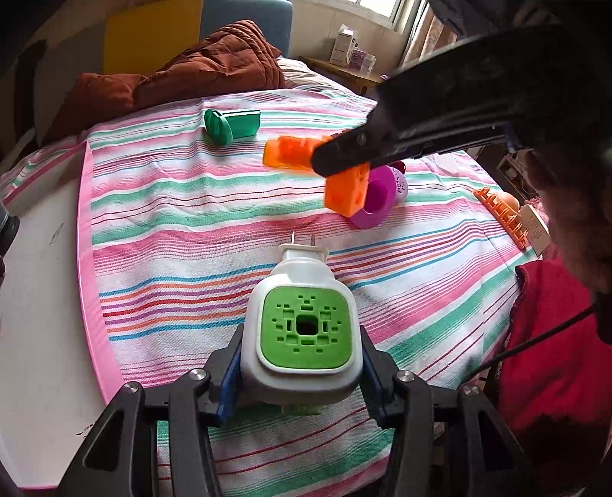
Distance of the spot at pixel (385, 278) from the lens?
A. 0.102 m
B. 0.038 m
C. 0.166 m
D. 0.063 m
C.
Distance of the spot at pixel (220, 194) from the lens?
A. 0.287 m
B. 0.116 m
C. 0.182 m
C.
Distance of the spot at pixel (231, 202) from the lens?
A. 0.179 m
B. 0.350 m
A.
Distance of the spot at pixel (417, 292) from the lens?
A. 0.326 m
B. 0.163 m
C. 0.082 m
B.
Distance of the spot at pixel (370, 438) from the lens?
A. 0.347 m
B. 0.101 m
C. 0.187 m
B.
Distance of the spot at pixel (100, 291) from the lens?
A. 0.232 m
B. 0.110 m
B.
Estimate depth: the spot at pixel (265, 327).
A. 0.087 m
B. 0.549 m
C. 0.297 m
D. 0.161 m
A.
What is the distance between the spot at pixel (385, 278) and the spot at pixel (370, 438), measured point to point?
A. 0.111 m
B. 0.074 m
A.
